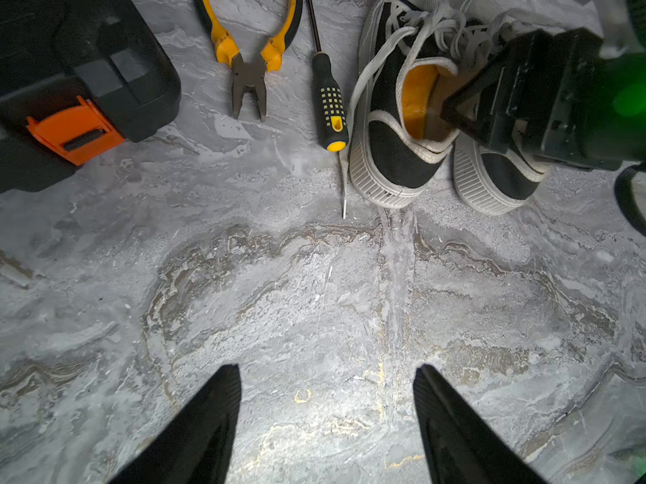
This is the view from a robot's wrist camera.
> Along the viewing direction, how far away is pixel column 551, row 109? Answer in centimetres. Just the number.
16.7
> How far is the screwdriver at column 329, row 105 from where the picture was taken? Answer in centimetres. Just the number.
24.8
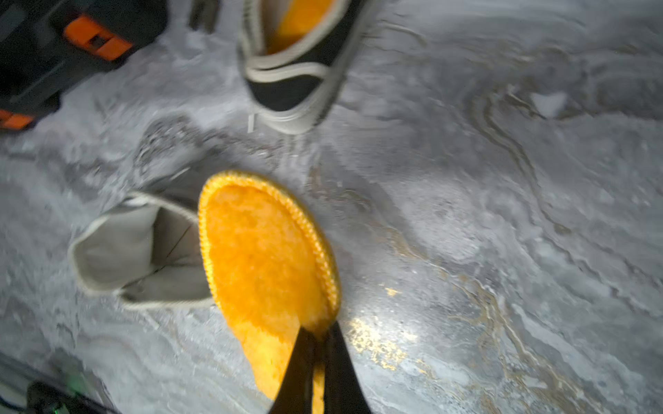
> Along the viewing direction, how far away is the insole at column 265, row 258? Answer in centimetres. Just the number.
10.9
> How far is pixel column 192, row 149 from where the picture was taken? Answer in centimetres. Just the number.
27.8
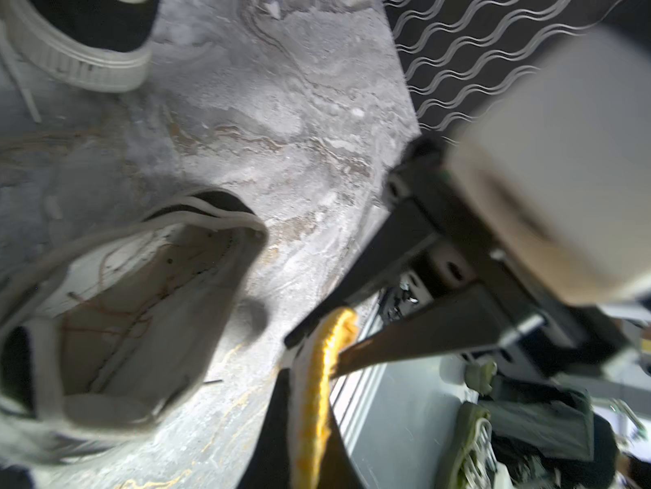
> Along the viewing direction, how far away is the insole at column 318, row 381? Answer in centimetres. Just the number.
8.7
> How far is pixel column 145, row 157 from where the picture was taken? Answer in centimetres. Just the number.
19.9
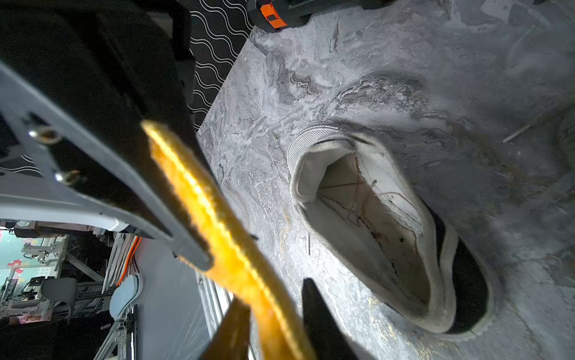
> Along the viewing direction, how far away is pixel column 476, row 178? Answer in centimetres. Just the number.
17.9
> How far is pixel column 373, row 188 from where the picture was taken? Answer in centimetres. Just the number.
22.0
